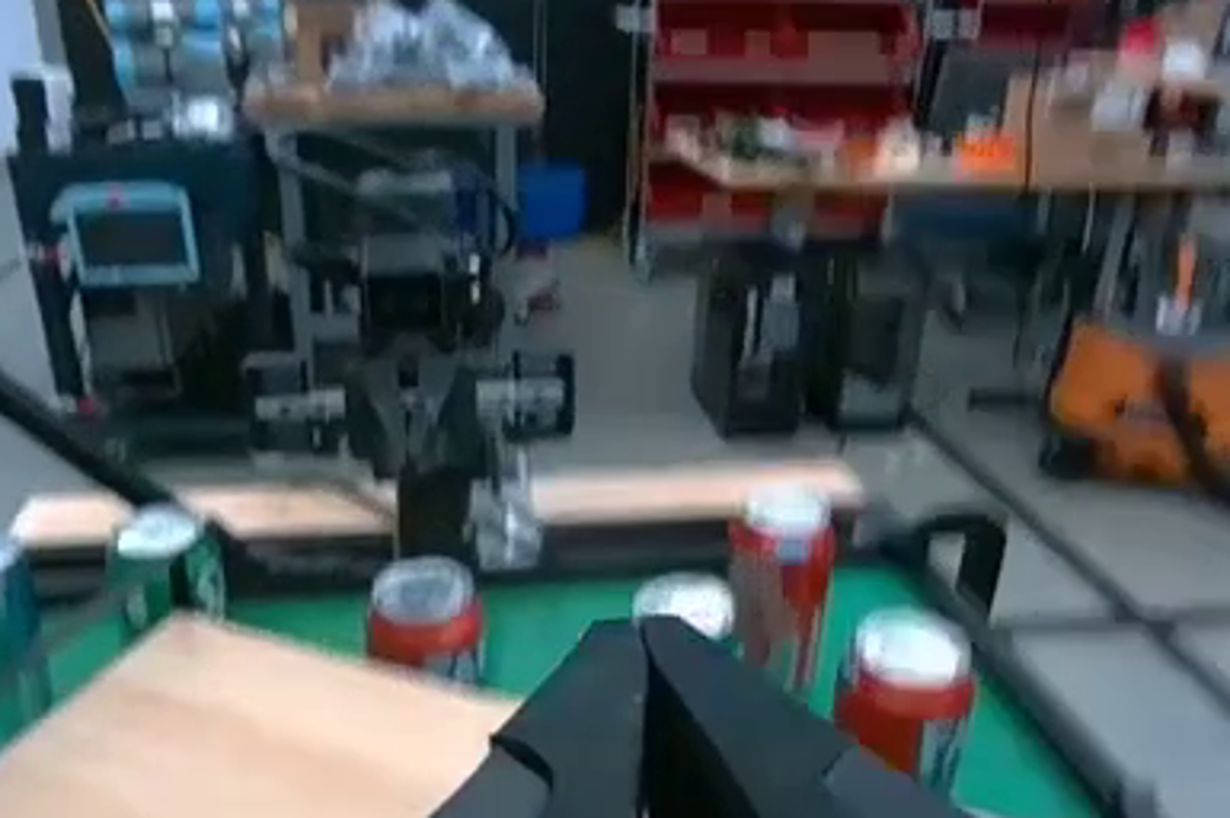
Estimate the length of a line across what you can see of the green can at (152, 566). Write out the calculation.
True size ≈ 6.2 cm
Endpoints: (108, 575), (218, 554)
Size in the image = √((218 - 108)² + (575 - 554)²) = 112 px
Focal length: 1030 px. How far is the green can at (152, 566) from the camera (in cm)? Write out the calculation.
Distance = focal length × true size / size in the image = 1030 × 6.2 / 112 = 57.0 cm
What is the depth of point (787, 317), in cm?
301.1
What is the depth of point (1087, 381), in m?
2.81
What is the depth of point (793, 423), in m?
3.14
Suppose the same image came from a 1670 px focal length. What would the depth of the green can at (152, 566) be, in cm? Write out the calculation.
Distance = focal length × true size / size in the image = 1670 × 6.2 / 112 = 92.4 cm
